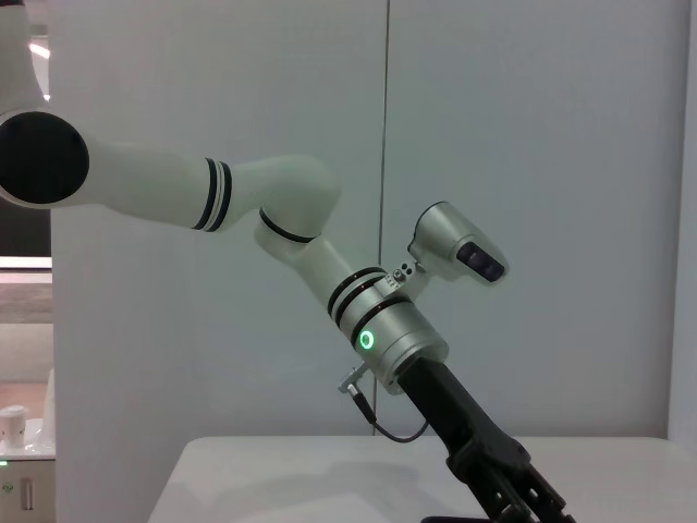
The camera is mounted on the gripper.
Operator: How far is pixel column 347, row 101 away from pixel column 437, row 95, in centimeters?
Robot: ~10.1 centimeters
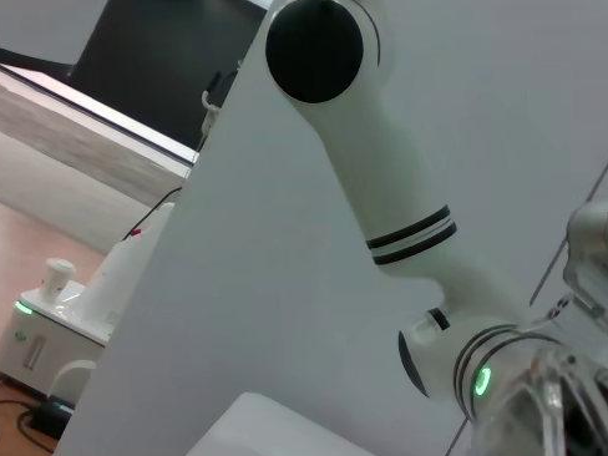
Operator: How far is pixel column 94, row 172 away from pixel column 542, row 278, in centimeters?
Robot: ~346.4 centimeters
